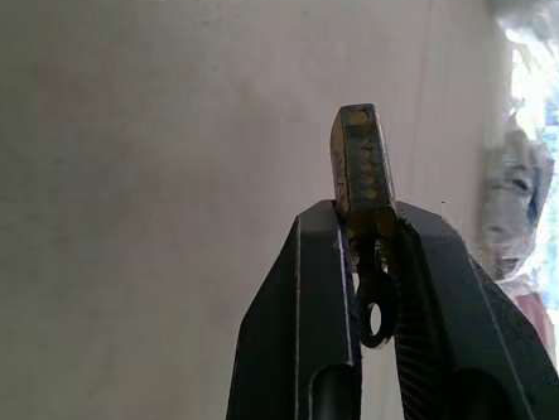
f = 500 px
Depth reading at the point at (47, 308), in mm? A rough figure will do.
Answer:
about 88 millimetres
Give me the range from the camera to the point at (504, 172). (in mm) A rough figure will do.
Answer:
about 439 millimetres
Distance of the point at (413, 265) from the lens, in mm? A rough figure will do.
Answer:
about 72 millimetres
